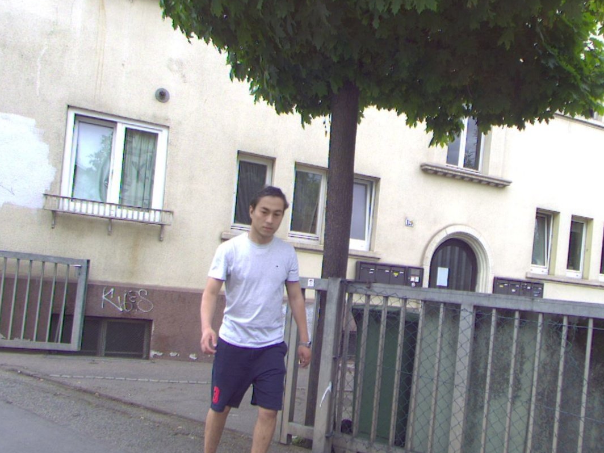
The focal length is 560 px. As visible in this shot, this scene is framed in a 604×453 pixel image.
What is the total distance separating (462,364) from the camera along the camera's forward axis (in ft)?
10.9

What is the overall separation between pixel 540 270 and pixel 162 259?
670 cm

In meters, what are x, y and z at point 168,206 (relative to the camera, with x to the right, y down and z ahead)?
(-1.77, -0.23, 7.91)

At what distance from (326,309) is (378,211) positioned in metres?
4.84

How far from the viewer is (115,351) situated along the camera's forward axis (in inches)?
301

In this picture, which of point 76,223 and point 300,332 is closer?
point 300,332

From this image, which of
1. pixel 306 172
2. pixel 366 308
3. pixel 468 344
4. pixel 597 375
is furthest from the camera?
pixel 306 172

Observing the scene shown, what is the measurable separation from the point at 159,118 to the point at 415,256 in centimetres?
429

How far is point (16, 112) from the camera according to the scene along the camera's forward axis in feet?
24.4

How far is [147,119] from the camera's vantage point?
790cm

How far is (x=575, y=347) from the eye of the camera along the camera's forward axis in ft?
9.86

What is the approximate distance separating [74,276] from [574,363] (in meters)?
6.33

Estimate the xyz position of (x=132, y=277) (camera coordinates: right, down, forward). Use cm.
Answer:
(-221, 67, 771)

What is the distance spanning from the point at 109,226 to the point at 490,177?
6.00 metres

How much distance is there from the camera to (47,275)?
24.3 ft

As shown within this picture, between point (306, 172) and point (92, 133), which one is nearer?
point (92, 133)

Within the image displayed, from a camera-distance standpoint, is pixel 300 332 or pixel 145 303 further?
pixel 145 303

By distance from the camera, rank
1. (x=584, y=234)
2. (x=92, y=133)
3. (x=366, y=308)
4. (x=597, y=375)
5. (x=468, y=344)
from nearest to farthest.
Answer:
(x=597, y=375) < (x=468, y=344) < (x=366, y=308) < (x=92, y=133) < (x=584, y=234)

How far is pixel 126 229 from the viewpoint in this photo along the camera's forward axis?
25.4ft

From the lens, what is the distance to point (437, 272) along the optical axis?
10.4 meters

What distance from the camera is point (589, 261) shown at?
10257 millimetres

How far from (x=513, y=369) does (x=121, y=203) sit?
6.05 meters

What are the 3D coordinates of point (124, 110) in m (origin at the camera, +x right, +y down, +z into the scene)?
(-2.27, -1.42, 7.81)
